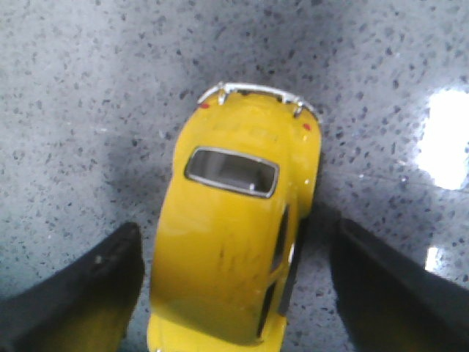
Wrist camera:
Question: What is the camera-relative position of the chrome bumper, in meters, with the axes x right, y down, z forward?
Answer: (-0.004, -0.025, 0.124)

Question: Give the yellow beetle's coordinates in the camera frame, in meters, with axes x right, y down, z forward.
Answer: (0.001, 0.010, 0.097)

